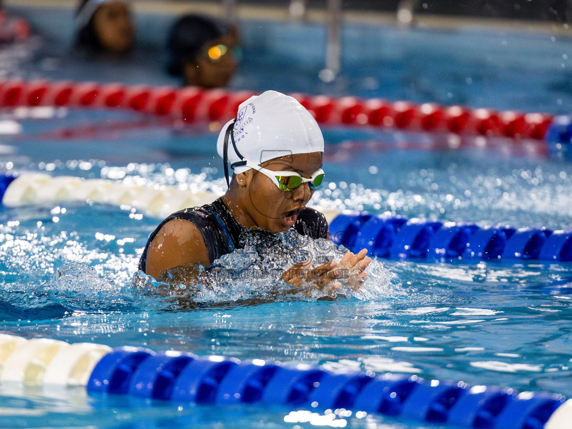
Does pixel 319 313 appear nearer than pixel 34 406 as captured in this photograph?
No

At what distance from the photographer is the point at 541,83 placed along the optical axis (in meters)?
18.0

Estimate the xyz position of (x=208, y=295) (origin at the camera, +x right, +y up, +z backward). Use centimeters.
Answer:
(-28, -29, -597)

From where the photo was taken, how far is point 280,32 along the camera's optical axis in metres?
21.0

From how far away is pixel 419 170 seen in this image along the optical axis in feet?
39.0

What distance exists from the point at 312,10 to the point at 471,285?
14.1m

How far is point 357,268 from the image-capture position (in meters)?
5.81

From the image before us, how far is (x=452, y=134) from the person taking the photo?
14.6 metres

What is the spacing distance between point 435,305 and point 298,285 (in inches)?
26.7

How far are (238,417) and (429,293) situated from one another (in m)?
2.52

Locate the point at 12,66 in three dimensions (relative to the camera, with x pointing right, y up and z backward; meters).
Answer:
(-3.34, 1.81, -20.36)

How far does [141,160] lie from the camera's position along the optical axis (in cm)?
1225

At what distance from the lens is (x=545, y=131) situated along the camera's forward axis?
14253mm

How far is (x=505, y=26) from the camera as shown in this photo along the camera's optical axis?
19.5m

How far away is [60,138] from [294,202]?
8231 mm

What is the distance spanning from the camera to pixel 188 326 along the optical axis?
5.71 meters

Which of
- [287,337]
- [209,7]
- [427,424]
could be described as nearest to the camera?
[427,424]

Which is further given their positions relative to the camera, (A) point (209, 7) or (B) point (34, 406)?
(A) point (209, 7)

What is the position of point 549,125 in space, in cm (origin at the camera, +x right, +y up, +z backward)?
(227, 77, -1438)

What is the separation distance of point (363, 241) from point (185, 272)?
9.10 ft

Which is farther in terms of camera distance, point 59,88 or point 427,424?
point 59,88

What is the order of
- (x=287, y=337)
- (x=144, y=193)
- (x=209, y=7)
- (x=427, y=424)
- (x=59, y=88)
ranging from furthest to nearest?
1. (x=209, y=7)
2. (x=59, y=88)
3. (x=144, y=193)
4. (x=287, y=337)
5. (x=427, y=424)

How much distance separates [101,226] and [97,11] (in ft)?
40.0
